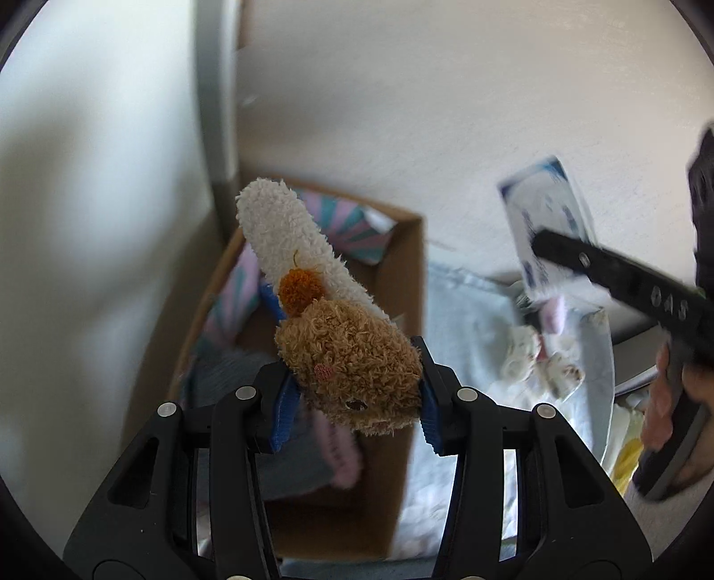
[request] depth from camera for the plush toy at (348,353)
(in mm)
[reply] The range from the camera to the plush toy at (348,353) is 92 millimetres.
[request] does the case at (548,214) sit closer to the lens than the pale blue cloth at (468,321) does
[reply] yes
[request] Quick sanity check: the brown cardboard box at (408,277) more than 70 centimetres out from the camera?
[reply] no
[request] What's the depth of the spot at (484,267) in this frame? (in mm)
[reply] The spot at (484,267) has a depth from the camera of 392 millimetres.
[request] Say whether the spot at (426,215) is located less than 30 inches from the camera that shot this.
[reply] yes
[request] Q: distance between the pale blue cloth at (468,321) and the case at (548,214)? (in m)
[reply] The estimated distance from the case at (548,214) to the pale blue cloth at (468,321) is 0.286 metres.
